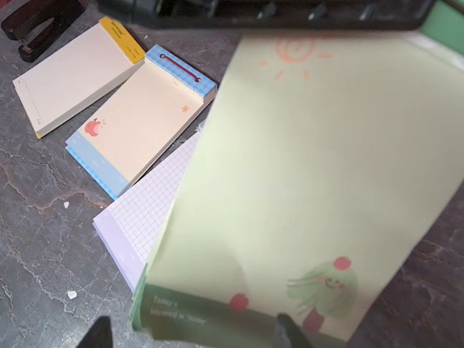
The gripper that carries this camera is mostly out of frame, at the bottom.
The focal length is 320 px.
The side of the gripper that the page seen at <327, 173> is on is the right.
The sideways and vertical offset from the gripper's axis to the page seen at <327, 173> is 0.05 m right and 0.03 m up.
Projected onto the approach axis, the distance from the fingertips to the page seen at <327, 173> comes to 0.03 m.
